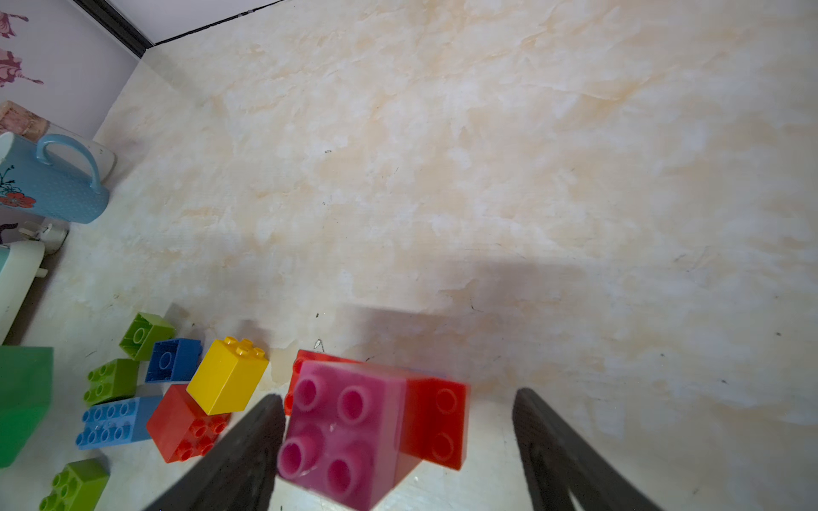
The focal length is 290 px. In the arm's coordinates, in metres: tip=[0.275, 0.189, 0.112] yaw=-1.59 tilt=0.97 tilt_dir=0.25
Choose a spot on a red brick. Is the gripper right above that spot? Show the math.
Red brick: at (438, 425)
Going straight down, the gripper lands at: (400, 409)
Error right in the image ≈ 0.002 m
Error up in the image ≈ -0.007 m
Image right, in the arm's axes = (cos(yaw), sin(yaw)) = (cos(-1.59), sin(-1.59)) = (-0.019, -1.000)
Image up, in the arm's axes = (-sin(yaw), cos(yaw)) = (1.000, -0.019)
Move = error right * image right + error up * image up = 0.002 * (-0.019, -1.000) + (-0.007) * (1.000, -0.019) = (-0.007, -0.002) m
Target = tip + move = (0.275, 0.189) + (-0.007, -0.002) = (0.268, 0.187) m
Distance to move = sqrt((-0.007)^2 + (-0.002)^2) = 0.007 m
Lined up (within 0.02 m)? 0.007 < 0.02, so yes
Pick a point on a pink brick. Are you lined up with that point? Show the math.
Pink brick: at (341, 425)
Going straight down, the gripper lands at: (400, 409)
Error right in the image ≈ -0.012 m
Error up in the image ≈ -0.003 m
Image right, in the arm's axes = (cos(yaw), sin(yaw)) = (cos(-1.59), sin(-1.59)) = (-0.019, -1.000)
Image up, in the arm's axes = (-sin(yaw), cos(yaw)) = (1.000, -0.019)
Move = error right * image right + error up * image up = -0.012 * (-0.019, -1.000) + (-0.003) * (1.000, -0.019) = (-0.003, 0.012) m
Target = tip + move = (0.275, 0.189) + (-0.003, 0.012) = (0.272, 0.201) m
Distance to move = sqrt((-0.003)^2 + 0.012^2) = 0.012 m
Lined up (within 0.02 m)? 0.012 < 0.02, so yes
